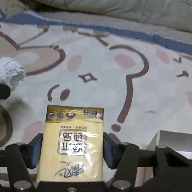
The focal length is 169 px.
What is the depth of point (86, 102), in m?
0.29
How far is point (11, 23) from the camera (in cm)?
45.0
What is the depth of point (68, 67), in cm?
34.4
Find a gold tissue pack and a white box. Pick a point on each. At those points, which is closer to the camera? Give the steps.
Gold tissue pack: at (73, 141), depth ≈ 11.8 cm
White box: at (182, 139), depth ≈ 19.3 cm
Compare the depths: 11.8 < 19.3
Closer to the camera: gold tissue pack
